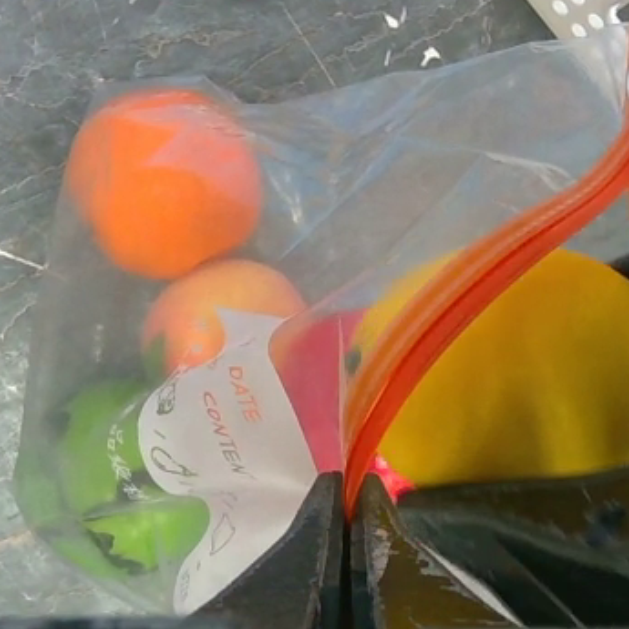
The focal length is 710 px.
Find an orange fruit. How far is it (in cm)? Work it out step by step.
Position in the image: (163, 181)
Opposite edges: (86, 218), (244, 139)
Size in the image = √((244 - 86)² + (218 - 139)²) = 177 px
True size ≈ 8.1 cm
Distance = focal length · true size / size in the image = 710 · 8.1 / 177 = 32.5 cm
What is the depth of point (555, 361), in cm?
15.0
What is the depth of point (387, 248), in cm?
36.3
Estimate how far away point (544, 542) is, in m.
0.121
